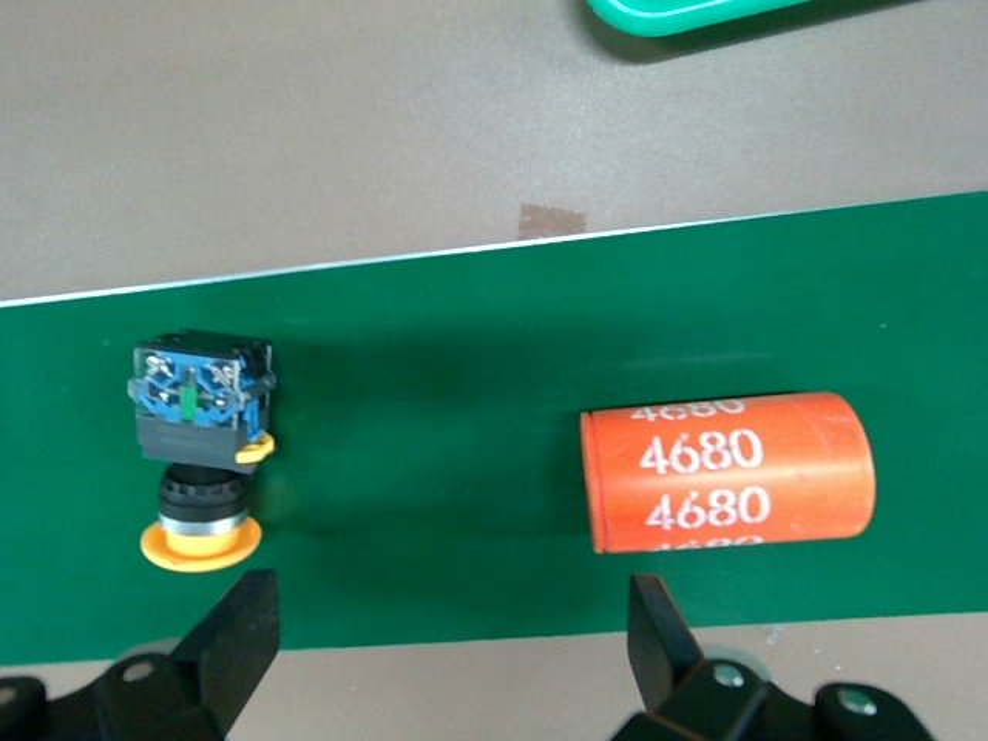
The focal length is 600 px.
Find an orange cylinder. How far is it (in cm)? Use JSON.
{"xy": [724, 471], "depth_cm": 17.6}
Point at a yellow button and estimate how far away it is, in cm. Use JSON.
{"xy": [198, 448], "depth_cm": 19.7}
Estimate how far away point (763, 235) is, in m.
0.191
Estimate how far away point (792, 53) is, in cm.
24.3
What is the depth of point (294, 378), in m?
0.214
